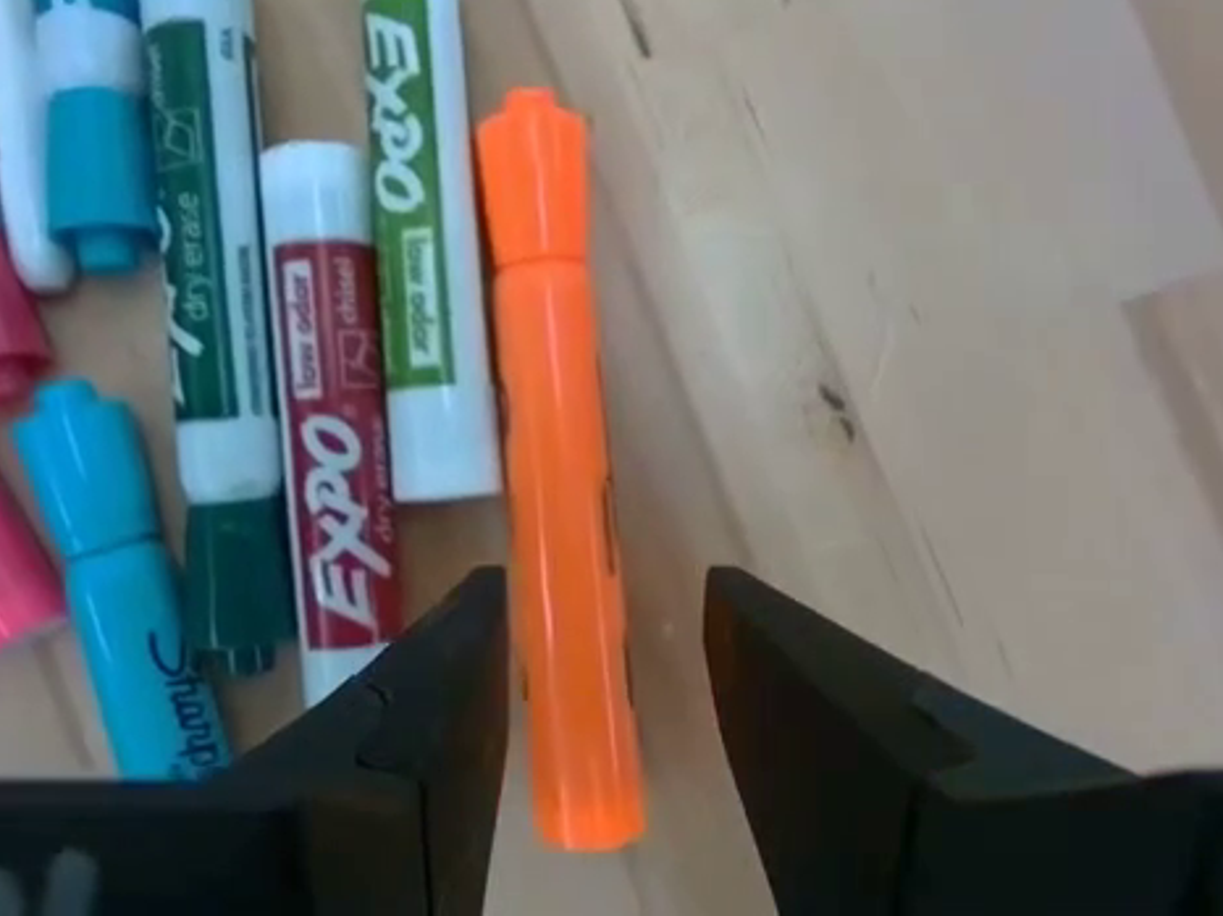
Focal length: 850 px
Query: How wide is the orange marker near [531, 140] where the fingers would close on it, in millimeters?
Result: Maybe 16 millimeters.
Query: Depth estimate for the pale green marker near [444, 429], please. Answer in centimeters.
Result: Maybe 13.2 centimeters.
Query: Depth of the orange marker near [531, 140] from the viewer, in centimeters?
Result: It's 13.4 centimeters away.
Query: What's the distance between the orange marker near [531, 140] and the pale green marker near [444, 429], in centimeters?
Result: 4.8 centimeters
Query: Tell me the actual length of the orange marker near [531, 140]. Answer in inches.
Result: 4.7 inches.
